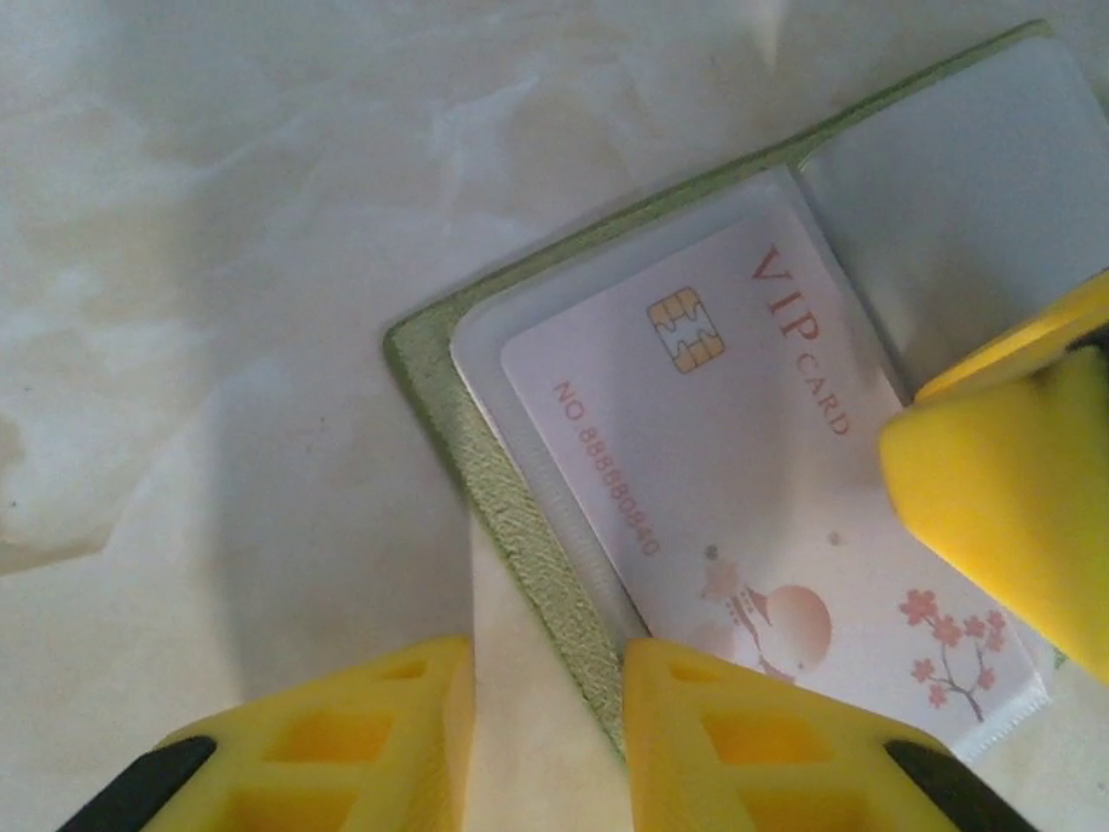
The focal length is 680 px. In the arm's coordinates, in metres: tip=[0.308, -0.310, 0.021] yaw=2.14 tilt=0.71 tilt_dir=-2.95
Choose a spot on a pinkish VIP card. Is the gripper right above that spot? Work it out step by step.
Pinkish VIP card: pixel (728, 435)
Where the gripper would land: (541, 666)
Error right in the picture ~ 0.025 m
Error up in the picture ~ 0.033 m
Picture right, in the arm's axes = (cos(yaw), sin(yaw)) = (cos(2.14), sin(2.14)) = (-0.539, 0.842)
Picture up, in the arm's axes = (-sin(yaw), cos(yaw)) = (-0.842, -0.539)
Move = error right * picture right + error up * picture up = 0.025 * (-0.539, 0.842) + 0.033 * (-0.842, -0.539) = (-0.041, 0.003) m
New position = tip + move = (0.308, -0.310) + (-0.041, 0.003) = (0.267, -0.307) m
Distance to move = sqrt((-0.041)**2 + 0.003**2) = 0.041 m
Lined up (within 0.02 m)? 0.041 >= 0.02, so no
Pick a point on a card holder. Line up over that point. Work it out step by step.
Card holder: pixel (517, 522)
Where the gripper would land: (541, 666)
Error right in the picture ~ -0.005 m
Error up in the picture ~ 0.020 m
Picture right, in the arm's axes = (cos(yaw), sin(yaw)) = (cos(2.14), sin(2.14)) = (-0.539, 0.842)
Picture up, in the arm's axes = (-sin(yaw), cos(yaw)) = (-0.842, -0.539)
Move = error right * picture right + error up * picture up = -0.005 * (-0.539, 0.842) + 0.020 * (-0.842, -0.539) = (-0.014, -0.015) m
New position = tip + move = (0.308, -0.310) + (-0.014, -0.015) = (0.294, -0.325) m
Distance to move = sqrt((-0.014)**2 + (-0.015)**2) = 0.021 m
Lined up before moving (within 0.02 m)? 0.021 >= 0.02, so no
